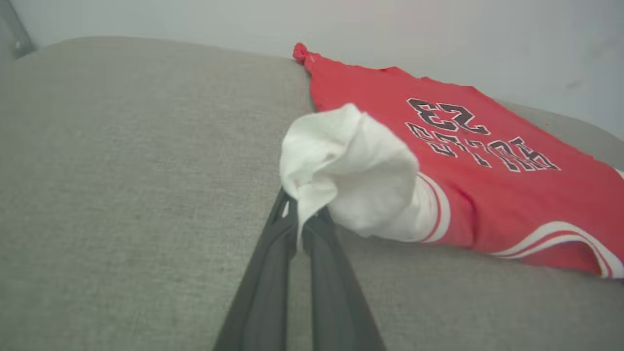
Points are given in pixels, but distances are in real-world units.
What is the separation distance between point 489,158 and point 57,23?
0.879 metres

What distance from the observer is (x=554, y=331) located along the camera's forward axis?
152mm

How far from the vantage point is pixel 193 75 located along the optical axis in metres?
0.291

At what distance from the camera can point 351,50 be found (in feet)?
1.816

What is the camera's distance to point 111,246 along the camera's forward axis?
14.0 centimetres

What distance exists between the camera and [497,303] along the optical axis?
0.157m

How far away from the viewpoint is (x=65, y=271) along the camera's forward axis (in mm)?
128

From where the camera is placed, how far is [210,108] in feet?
0.801

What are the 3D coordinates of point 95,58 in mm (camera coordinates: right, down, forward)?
(-279, -143, 295)

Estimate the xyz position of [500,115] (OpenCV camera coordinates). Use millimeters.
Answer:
(291, -81, 351)

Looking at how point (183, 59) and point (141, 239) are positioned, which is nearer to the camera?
point (141, 239)

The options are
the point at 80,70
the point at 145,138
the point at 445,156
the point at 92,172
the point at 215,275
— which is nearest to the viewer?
the point at 215,275

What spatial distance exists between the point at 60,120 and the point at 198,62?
173 millimetres

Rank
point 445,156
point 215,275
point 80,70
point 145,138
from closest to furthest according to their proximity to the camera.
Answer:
point 215,275, point 145,138, point 445,156, point 80,70

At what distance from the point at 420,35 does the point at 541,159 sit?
1.282 ft

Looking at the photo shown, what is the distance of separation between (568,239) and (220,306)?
255 mm

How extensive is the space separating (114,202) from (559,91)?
0.978m

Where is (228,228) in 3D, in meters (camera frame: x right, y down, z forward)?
(-0.055, 0.041, 0.159)

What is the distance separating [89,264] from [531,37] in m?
0.845

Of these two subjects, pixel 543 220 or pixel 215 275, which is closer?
pixel 215 275

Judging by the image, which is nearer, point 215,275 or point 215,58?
point 215,275

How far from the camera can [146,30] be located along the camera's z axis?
20.48 inches

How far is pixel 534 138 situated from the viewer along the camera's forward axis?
0.311 meters
